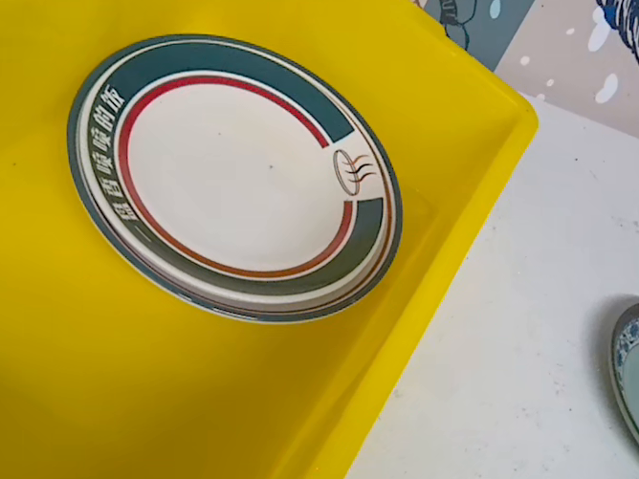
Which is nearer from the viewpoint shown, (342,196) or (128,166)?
(128,166)

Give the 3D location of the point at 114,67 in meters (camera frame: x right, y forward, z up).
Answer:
(-0.117, 0.382, 0.090)

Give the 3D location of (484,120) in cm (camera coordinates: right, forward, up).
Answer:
(10.5, 42.2, 6.9)

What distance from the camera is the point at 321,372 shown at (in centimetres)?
35.5

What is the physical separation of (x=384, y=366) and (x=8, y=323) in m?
0.179

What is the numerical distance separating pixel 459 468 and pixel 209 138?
0.235 m

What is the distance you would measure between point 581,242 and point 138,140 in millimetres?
347

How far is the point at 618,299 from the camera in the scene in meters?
0.495

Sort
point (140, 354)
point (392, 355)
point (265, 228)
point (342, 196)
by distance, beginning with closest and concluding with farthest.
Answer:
point (392, 355), point (140, 354), point (265, 228), point (342, 196)

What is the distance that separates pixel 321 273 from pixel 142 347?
0.347 ft

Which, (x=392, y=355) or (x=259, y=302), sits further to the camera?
(x=259, y=302)

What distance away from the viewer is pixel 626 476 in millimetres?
397

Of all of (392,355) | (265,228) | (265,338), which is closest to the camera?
(392,355)

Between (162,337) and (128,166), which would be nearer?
(162,337)

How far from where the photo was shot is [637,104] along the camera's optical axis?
0.647 meters

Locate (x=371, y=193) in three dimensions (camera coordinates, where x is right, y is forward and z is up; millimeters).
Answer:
(33, 412, 25)

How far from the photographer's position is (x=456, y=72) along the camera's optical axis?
0.419 m

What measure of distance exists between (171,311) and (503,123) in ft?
0.758

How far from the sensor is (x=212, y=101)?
41.5cm

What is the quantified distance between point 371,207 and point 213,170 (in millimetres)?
98

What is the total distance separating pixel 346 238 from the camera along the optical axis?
0.389 meters

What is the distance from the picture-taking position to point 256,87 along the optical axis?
0.433 metres

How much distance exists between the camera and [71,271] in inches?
13.05
